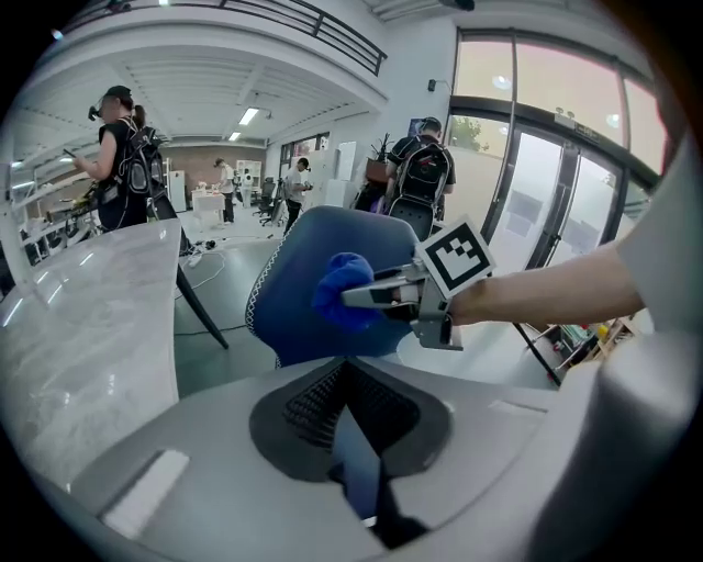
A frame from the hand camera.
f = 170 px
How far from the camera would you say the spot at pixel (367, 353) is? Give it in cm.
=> 45.5 centimeters
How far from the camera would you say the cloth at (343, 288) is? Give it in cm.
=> 22.4 centimeters
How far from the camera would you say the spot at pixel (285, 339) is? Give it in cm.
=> 31.6 centimeters
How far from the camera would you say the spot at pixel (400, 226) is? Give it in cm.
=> 36.3 centimeters
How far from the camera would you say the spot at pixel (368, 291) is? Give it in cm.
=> 20.7 centimeters
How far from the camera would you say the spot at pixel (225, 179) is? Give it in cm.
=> 289.8 centimeters
